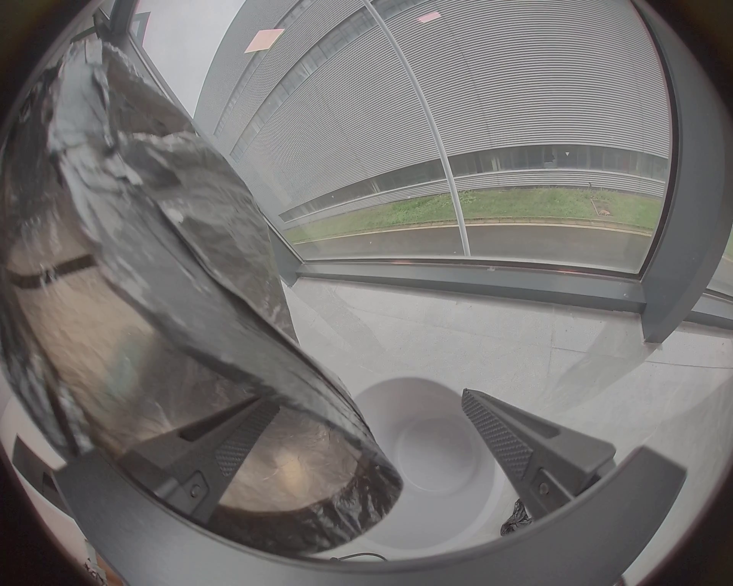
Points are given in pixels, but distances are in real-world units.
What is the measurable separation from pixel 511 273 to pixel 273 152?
0.831m

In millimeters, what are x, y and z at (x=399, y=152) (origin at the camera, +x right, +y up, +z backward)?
(79, 330, -403)

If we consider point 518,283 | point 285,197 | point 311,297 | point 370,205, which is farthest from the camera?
point 311,297

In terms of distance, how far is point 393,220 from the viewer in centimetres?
58.1

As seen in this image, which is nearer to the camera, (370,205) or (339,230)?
(370,205)

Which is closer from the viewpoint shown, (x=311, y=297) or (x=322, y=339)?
(x=322, y=339)

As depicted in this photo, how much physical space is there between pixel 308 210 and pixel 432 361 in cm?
68.4

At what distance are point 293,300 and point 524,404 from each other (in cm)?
100.5

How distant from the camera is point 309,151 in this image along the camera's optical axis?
19.82 inches

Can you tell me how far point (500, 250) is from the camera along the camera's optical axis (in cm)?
46.8

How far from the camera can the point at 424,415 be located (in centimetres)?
36.5

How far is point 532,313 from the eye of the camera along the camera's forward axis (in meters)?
0.405

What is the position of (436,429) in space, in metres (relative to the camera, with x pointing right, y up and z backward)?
(0.154, -0.291, -0.361)

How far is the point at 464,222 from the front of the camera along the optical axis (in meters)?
0.466

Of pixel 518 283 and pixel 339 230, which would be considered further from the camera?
pixel 339 230

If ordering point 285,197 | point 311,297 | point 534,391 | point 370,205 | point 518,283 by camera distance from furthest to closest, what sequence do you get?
point 311,297 → point 285,197 → point 370,205 → point 518,283 → point 534,391

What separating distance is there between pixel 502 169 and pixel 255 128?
2.428ft

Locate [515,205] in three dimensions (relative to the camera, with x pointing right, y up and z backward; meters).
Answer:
(0.338, 0.197, -0.357)

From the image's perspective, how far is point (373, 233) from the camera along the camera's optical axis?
67.0cm

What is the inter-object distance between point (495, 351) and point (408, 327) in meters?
0.247

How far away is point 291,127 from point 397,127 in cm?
32.5

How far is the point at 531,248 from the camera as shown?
0.407 metres
